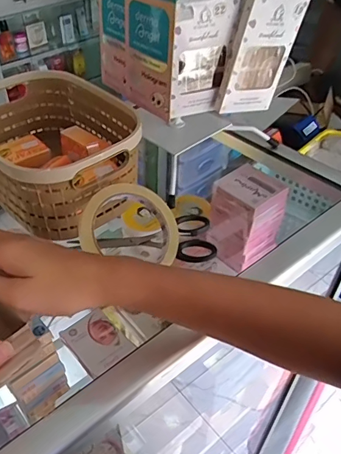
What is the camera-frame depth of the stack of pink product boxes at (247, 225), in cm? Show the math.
Opposite edges: (245, 163), (245, 269)
Actual size across the line of sight ≈ 15.7 cm
Apparent size = 269 - 163 = 106 px
Focal length ≈ 430 px
Depth = focal length * actual size / apparent size = 430 * 15.7 / 106 = 63.7 cm
